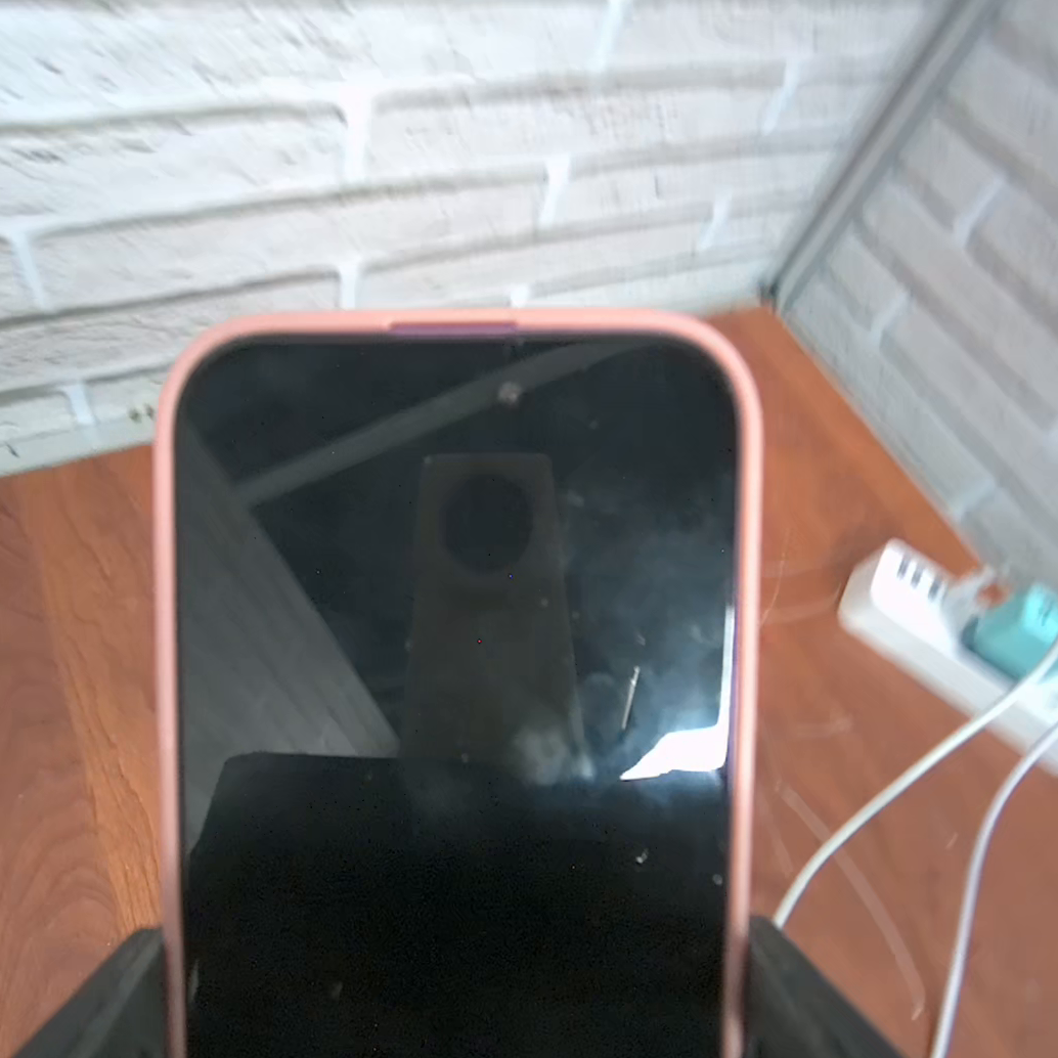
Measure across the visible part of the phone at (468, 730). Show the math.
Real size: about 6.9 cm
Endpoints: (162, 730), (752, 730)
Size in the image = 752 - 162 = 590 px
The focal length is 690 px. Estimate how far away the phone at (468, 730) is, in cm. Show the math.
Depth = focal length * real size / size in the image = 690 * 6.9 / 590 = 8.1 cm
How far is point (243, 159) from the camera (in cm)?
33.9
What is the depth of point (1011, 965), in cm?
35.6
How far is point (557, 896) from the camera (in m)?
0.080
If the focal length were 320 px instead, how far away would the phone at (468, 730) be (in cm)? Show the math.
Depth = focal length * real size / size in the image = 320 * 6.9 / 590 = 3.7 cm
